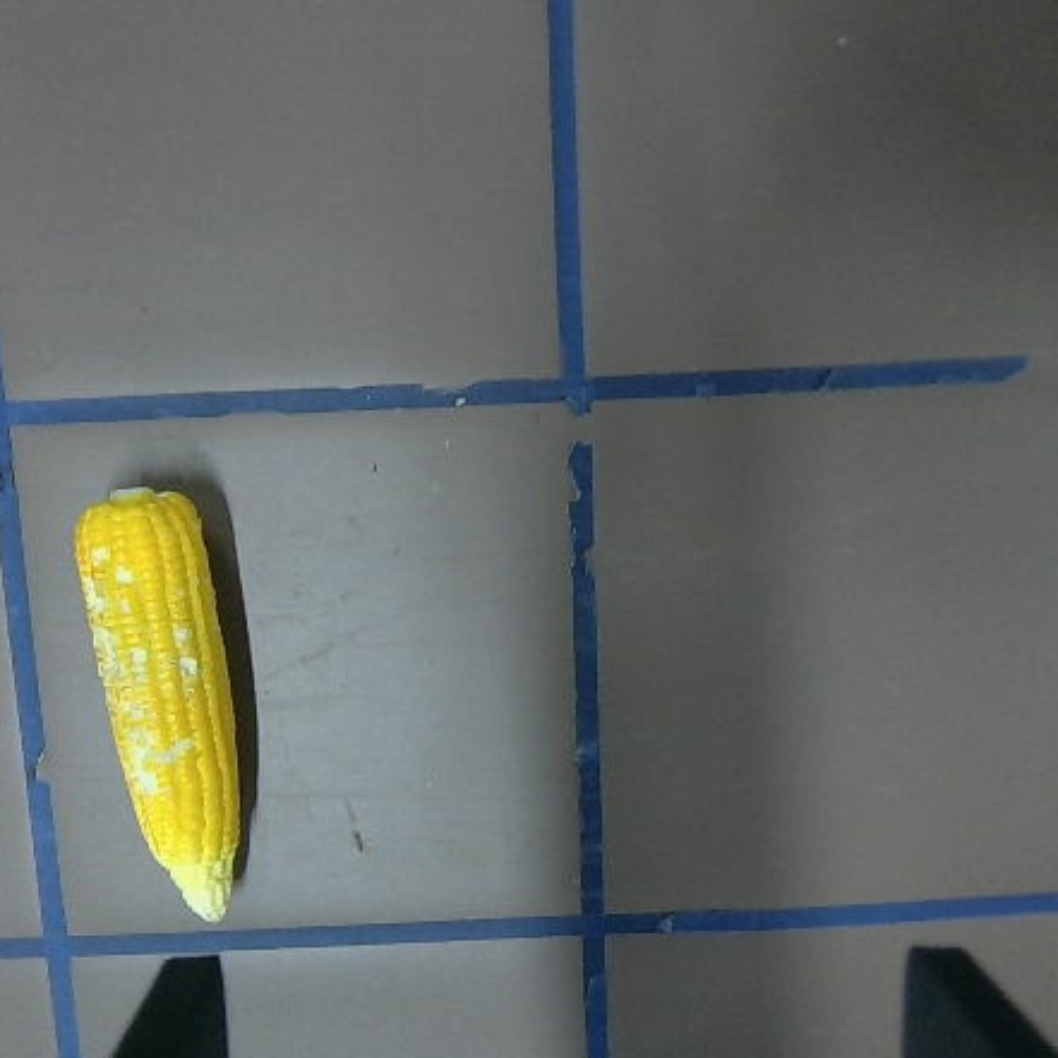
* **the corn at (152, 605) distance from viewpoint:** 43 cm
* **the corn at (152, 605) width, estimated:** 4 cm
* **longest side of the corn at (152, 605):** 18 cm
